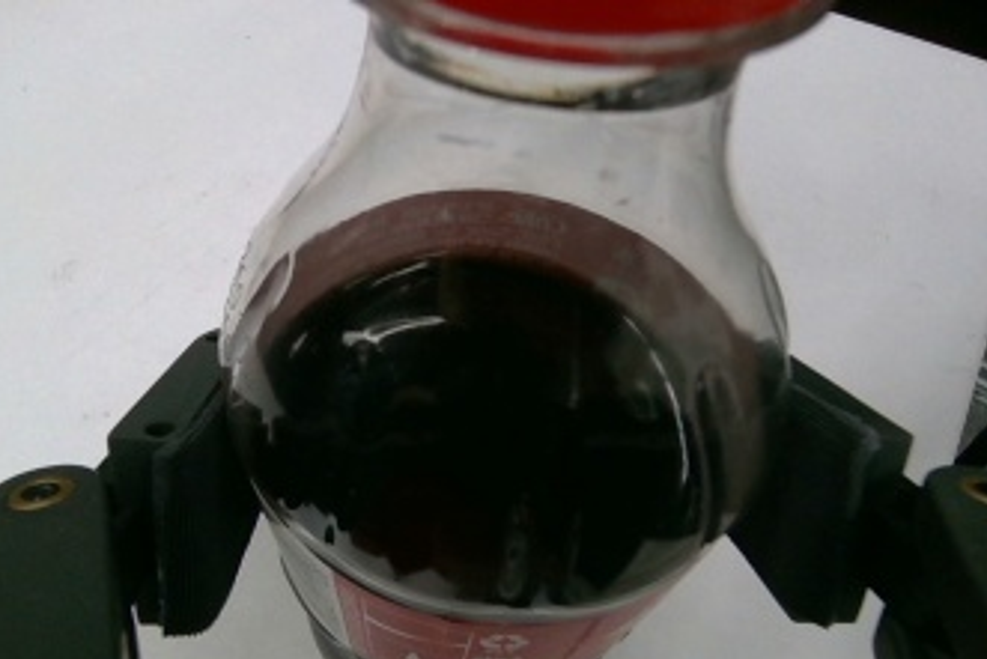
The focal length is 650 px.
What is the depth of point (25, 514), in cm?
6.7
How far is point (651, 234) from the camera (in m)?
0.067
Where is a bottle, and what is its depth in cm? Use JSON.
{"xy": [502, 350], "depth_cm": 6.5}
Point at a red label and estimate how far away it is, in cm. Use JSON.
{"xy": [457, 657], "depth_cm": 7.9}
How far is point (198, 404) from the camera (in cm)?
8.1
